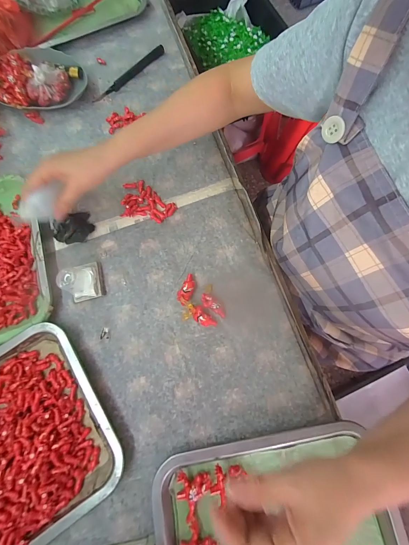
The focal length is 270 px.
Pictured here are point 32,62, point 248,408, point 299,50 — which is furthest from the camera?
point 32,62

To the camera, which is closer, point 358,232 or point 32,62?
point 358,232

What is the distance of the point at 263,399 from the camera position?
0.37m

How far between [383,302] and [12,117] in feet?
1.97

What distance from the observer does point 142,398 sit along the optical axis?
37.9 centimetres

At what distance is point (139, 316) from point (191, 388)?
11.5 cm

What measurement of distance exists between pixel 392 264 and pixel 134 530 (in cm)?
40.0

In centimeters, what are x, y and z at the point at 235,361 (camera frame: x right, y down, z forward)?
(4.3, 10.9, 37.9)

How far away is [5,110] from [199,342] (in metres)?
0.50

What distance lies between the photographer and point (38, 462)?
13.60 inches

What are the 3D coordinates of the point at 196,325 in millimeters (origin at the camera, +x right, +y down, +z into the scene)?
(-9, 65, 384)

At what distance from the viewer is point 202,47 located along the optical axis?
67.8 cm

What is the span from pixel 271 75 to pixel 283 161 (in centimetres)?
83.6

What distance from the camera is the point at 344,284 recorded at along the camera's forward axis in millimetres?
268

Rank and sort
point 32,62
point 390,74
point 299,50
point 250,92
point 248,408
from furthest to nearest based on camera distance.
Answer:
point 32,62 → point 248,408 → point 250,92 → point 299,50 → point 390,74

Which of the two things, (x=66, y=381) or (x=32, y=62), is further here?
(x=32, y=62)

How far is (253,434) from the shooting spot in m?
0.37

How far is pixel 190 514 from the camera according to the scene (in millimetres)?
357

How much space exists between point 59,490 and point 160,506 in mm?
115

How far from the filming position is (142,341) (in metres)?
0.39

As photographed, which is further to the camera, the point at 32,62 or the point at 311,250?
the point at 32,62

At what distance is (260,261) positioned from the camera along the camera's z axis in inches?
15.34

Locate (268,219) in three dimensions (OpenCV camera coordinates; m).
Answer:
(0.116, -0.101, 0.465)
